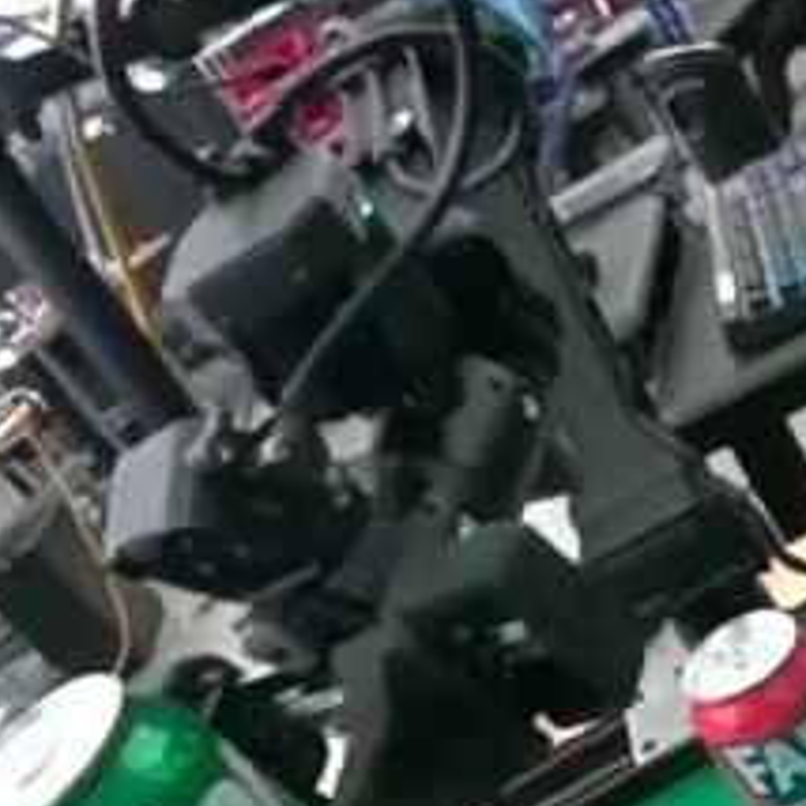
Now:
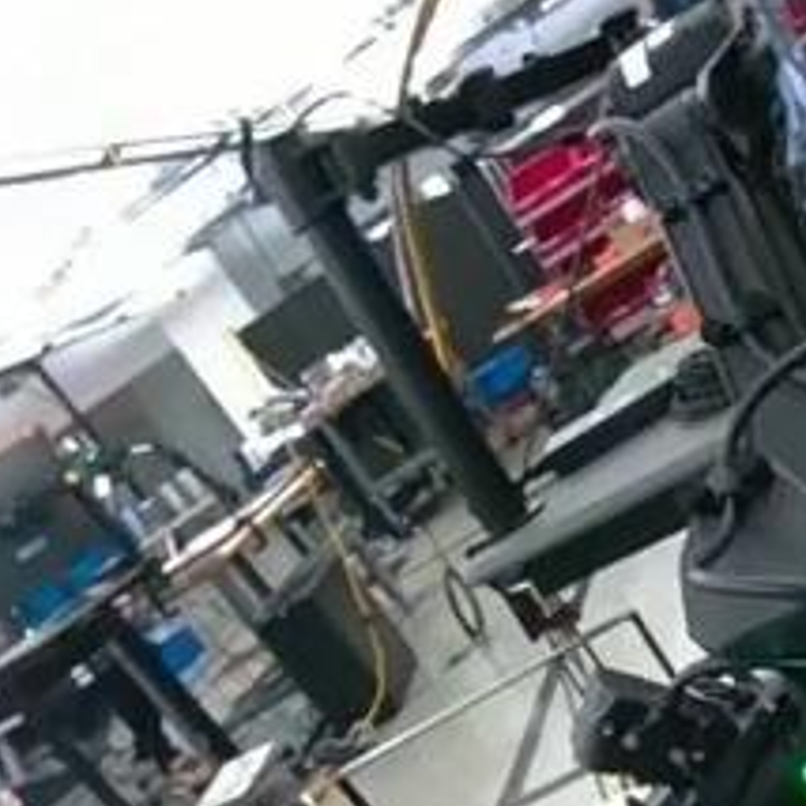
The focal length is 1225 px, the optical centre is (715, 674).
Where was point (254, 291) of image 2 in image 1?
out of view
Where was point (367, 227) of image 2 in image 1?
[31, 164]
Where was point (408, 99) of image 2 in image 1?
[70, 21]
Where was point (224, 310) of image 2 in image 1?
out of view
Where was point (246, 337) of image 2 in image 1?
out of view
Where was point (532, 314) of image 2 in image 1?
hidden
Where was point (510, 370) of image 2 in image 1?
hidden
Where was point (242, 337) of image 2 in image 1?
out of view
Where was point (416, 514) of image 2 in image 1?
hidden
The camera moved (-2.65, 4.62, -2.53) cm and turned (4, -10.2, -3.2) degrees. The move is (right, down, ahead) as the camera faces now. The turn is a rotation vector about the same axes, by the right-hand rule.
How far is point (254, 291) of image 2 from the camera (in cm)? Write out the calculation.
Same point in image 1: out of view, so can't triangulate
Estimated depth ≈ 521.3 cm
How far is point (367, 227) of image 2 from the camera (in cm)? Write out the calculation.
Same point in image 1: (31, 164)
Lens distortion: too large to triangulate
Estimated depth ≈ 110.2 cm
